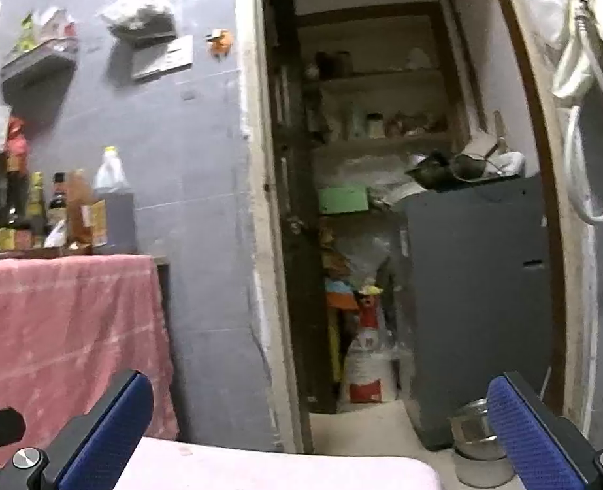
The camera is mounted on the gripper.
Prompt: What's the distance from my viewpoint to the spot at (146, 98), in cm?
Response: 89.7

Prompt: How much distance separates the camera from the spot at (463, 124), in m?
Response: 1.898

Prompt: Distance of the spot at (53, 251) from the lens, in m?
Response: 0.667

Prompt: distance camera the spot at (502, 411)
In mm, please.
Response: 92

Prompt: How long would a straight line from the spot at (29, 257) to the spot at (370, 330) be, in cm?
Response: 140.6

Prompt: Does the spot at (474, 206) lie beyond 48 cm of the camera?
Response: yes

